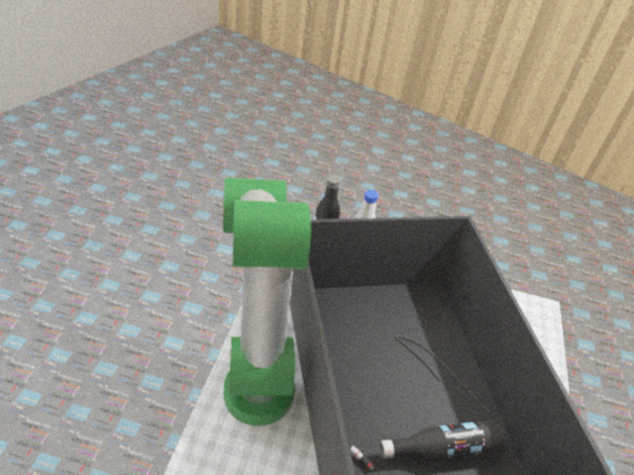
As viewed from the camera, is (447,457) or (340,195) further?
(340,195)

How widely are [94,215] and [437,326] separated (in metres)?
1.86

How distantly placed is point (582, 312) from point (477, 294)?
155.0 cm

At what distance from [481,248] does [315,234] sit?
1.174 ft

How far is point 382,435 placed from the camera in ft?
3.48

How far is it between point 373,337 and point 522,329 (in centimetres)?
32.8

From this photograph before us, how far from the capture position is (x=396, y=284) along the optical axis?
1355mm

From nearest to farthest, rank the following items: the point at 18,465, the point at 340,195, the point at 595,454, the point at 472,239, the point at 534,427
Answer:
1. the point at 595,454
2. the point at 534,427
3. the point at 472,239
4. the point at 18,465
5. the point at 340,195

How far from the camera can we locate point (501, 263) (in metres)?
2.65

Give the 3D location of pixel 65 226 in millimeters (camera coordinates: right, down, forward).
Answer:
(-1134, -51, 2481)

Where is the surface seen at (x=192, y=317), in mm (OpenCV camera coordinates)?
(-498, 319, 2200)

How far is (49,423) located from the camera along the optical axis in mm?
1819

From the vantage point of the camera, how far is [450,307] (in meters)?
1.32

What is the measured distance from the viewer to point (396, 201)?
9.521 feet

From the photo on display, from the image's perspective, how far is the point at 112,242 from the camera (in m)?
2.44

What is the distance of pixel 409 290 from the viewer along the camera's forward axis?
4.420 ft

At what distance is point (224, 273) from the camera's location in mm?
2389

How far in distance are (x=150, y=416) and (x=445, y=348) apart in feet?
3.72

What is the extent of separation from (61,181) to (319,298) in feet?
6.33

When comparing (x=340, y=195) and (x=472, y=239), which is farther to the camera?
(x=340, y=195)

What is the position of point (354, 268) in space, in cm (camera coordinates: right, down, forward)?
(8.7, 7.3, 128.6)

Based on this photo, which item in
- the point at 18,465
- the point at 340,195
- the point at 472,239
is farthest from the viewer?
the point at 340,195

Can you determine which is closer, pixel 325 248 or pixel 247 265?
pixel 247 265
